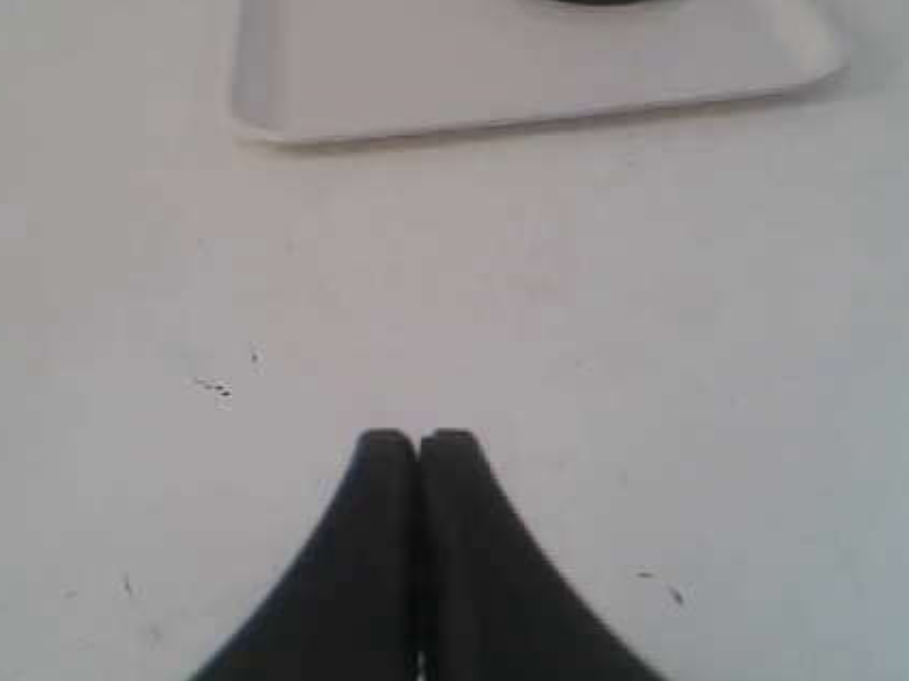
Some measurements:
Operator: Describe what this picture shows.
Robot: Two dark gripper fingers point over a scuffed white surface towards a pale tray, with a dark object partly visible in it at the top edge.
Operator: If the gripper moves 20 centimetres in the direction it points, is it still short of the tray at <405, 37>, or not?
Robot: Yes.
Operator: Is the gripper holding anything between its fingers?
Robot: No, nothing is held.
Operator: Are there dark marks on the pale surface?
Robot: Yes, several small ones.
